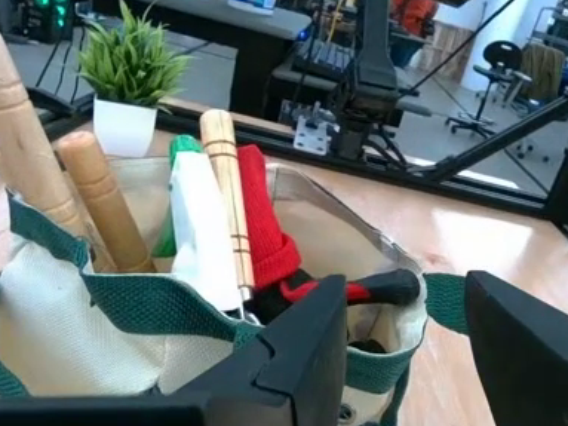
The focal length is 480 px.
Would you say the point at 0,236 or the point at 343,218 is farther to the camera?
the point at 0,236

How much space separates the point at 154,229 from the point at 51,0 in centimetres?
485.9

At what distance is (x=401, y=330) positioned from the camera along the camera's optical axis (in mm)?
199

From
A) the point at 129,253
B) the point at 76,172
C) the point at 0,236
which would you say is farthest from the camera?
the point at 0,236

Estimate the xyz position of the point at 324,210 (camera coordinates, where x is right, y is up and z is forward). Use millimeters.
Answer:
(24, 2, 282)

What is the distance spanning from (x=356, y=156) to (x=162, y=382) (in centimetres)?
60.3

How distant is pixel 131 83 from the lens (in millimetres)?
568

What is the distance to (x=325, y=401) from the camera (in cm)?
7.7

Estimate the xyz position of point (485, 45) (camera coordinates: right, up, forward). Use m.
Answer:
(2.054, 1.714, 4.611)

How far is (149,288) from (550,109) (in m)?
0.68

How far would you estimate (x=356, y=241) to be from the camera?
0.868 feet

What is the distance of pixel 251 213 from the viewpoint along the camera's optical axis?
0.25 metres

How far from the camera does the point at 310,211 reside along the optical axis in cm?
28.8

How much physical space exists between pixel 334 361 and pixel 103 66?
55.2cm

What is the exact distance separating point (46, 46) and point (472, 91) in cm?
400.6

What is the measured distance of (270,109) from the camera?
1059 mm

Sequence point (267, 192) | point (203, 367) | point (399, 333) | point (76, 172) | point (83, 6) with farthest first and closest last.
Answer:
point (83, 6)
point (267, 192)
point (76, 172)
point (399, 333)
point (203, 367)

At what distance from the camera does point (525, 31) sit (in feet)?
14.94

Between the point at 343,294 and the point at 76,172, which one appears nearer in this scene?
the point at 343,294

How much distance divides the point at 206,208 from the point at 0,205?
1.093 feet

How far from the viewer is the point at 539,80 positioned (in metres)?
4.25

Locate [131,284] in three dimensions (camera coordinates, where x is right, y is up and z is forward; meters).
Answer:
(-0.050, -0.024, 0.170)

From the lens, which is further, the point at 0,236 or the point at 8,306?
the point at 0,236
